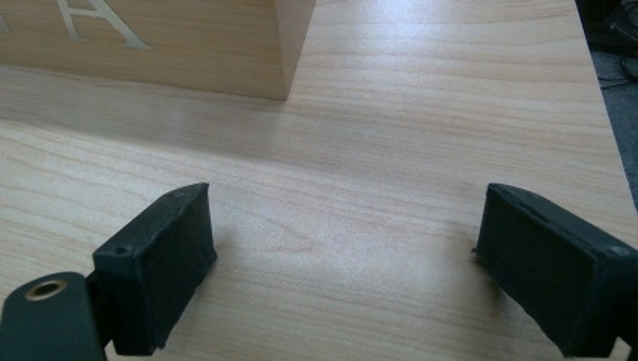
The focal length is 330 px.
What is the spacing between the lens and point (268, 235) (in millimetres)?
103

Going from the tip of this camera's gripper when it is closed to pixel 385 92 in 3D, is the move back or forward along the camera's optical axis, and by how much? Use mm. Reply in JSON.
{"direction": "forward", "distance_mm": 19}

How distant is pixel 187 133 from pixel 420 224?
89mm

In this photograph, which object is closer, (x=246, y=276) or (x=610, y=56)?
(x=246, y=276)

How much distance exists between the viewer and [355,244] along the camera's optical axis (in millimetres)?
102

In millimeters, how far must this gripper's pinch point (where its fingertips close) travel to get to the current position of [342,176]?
8

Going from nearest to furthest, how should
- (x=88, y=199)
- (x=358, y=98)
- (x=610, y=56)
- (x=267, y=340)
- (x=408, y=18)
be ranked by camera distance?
(x=267, y=340) < (x=88, y=199) < (x=358, y=98) < (x=408, y=18) < (x=610, y=56)

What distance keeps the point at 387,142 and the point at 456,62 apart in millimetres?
53

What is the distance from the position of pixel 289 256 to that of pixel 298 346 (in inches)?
0.99

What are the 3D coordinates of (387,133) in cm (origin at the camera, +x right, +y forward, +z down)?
(2.6, 12.2, -1.8)

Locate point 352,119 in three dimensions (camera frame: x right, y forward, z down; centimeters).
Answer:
(1.3, 12.5, -2.3)

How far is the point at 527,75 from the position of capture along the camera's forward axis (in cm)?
13.5

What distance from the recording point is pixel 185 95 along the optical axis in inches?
5.14

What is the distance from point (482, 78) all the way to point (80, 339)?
14.9cm

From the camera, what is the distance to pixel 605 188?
0.363ft

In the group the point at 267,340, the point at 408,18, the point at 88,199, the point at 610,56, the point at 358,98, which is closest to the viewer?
the point at 267,340

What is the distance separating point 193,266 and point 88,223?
2.11 inches

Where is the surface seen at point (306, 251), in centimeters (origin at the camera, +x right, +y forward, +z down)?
(-0.4, 10.1, 2.2)

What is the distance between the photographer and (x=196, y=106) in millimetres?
128

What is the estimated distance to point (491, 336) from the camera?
0.293ft

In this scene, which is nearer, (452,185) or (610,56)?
(452,185)

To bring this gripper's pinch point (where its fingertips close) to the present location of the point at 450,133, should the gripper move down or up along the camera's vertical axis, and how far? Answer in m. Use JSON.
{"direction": "up", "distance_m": 0.024}

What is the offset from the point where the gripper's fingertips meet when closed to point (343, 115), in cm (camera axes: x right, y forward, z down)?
(0.1, 1.3, -3.2)

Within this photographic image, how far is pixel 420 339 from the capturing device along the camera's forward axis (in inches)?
3.51

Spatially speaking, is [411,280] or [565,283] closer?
[565,283]

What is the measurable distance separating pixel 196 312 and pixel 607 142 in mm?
153

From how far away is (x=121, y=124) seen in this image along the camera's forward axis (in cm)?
12.4
